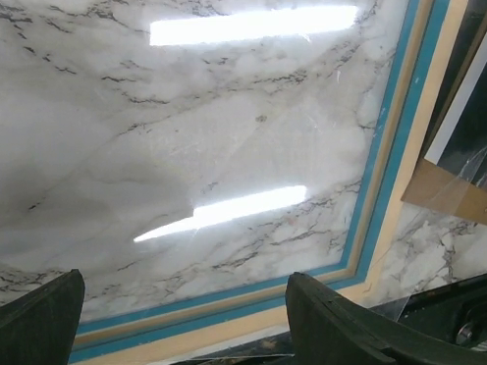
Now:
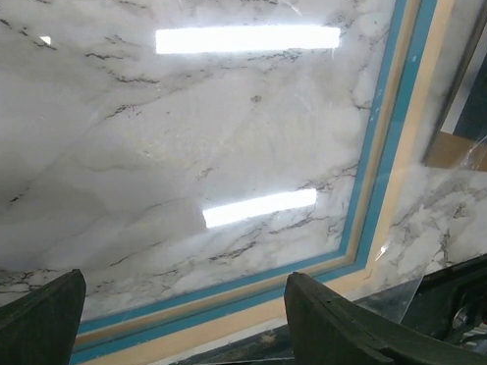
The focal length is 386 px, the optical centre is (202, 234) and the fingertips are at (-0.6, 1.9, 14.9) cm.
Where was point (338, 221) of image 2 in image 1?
[340, 235]
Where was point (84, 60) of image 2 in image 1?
[101, 83]
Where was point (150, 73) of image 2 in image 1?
[161, 94]
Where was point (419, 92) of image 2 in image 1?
[423, 113]
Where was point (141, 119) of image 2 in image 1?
[151, 136]
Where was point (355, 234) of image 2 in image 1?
[357, 248]
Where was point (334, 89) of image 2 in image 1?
[338, 110]
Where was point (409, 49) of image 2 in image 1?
[414, 72]
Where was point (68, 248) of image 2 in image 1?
[79, 253]
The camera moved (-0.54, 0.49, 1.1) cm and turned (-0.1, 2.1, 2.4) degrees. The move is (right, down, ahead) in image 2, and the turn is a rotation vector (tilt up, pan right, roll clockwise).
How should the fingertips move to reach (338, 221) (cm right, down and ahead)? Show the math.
Same point in image 1: (340, 235)
Lens distortion: small
Without the rotation = (340, 235) rotated by (0.1, -2.1, -2.4) degrees = (324, 229)
Shift in x = 324 - 338 = -14 px
Pixels from centre = 324 - 202 = 122 px
Depth = (focal length × move right - pixels from centre × move ahead) / shift = (386 × (-0.54) - 122 × 1.1) / (-14) = (-208.44 - 134.2) / (-14) = -342.64 / (-14) = 24.5 cm
Right of the camera = (x - centre x) × depth / focal length = (338 - 202) × 24.5 / 386 = 8.6 cm
Down from the camera = (y - centre y) × depth / focal length = (221 - 234) × 24.5 / 386 = -0.8 cm
From the fingertips = (right, down, depth) - fingertips = (8.6, -0.8, 24.5) - (-0.6, 1.9, 14.9) = (9.2, -2.7, 9.6) cm
Would closing now pinch that exact spot? no
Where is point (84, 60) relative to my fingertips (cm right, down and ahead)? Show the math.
Same point in image 1: (101, 83)
Lens distortion: small
Without the rotation = (101, 83) rotated by (0.1, -2.1, -2.4) degrees = (79, 85)
Shift in y = 85 - 60 = 25 px
Pixels from centre = 85 - 234 = -149 px
Depth = (focal length × move down - pixels from centre × move ahead) / shift = (386 × 0.49 - (-149) × 1.1) / 25 = (189.14 - (-163.9)) / 25 = 353.04 / 25 = 14.1 cm
Right of the camera = (x - centre x) × depth / focal length = (84 - 202) × 14.1 / 386 = -4.3 cm
Down from the camera = (y - centre y) × depth / focal length = (60 - 234) × 14.1 / 386 = -6.4 cm
From the fingertips = (right, down, depth) - fingertips = (-4.3, -6.4, 14.1) - (-0.6, 1.9, 14.9) = (-3.7, -8.3, -0.8) cm
Would closing now pinch that exact spot? no
